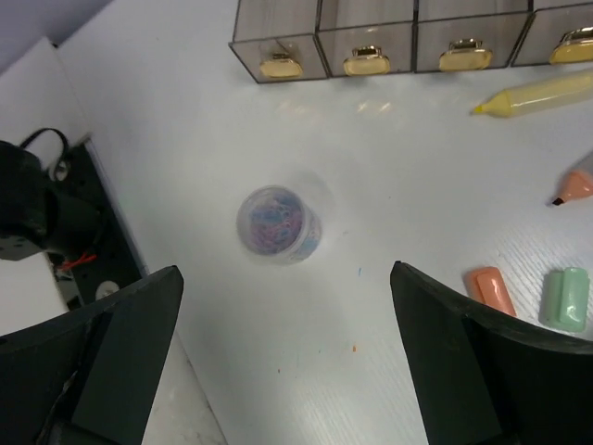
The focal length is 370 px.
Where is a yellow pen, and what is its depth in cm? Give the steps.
Pixel: (569, 88)
Endpoints: (531, 83), (537, 110)
Span in the image = √((537 − 531)² + (110 − 83)²) = 28 px
Real span ≈ 2.3 cm
Distance = focal length × real span ÷ span in the image = 370 × 2.3 ÷ 28 = 30.4 cm
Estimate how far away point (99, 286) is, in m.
0.38
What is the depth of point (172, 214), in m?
0.38
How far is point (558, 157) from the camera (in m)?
0.29
